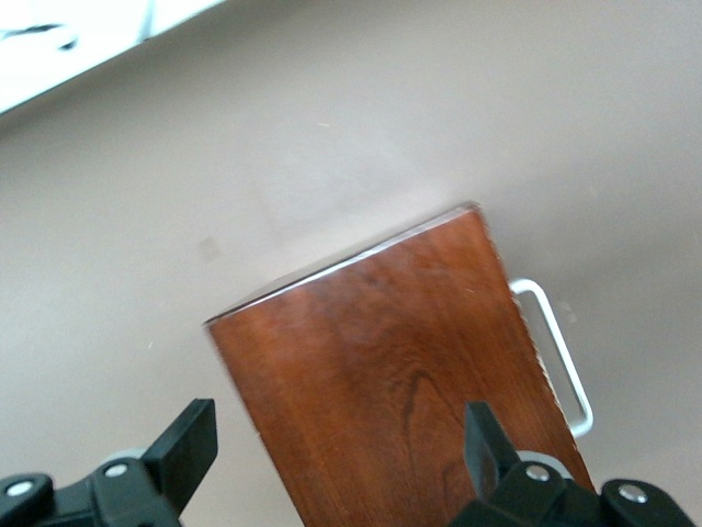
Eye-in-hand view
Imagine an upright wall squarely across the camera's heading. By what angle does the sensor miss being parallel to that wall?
81°
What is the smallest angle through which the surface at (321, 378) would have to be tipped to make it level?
0°
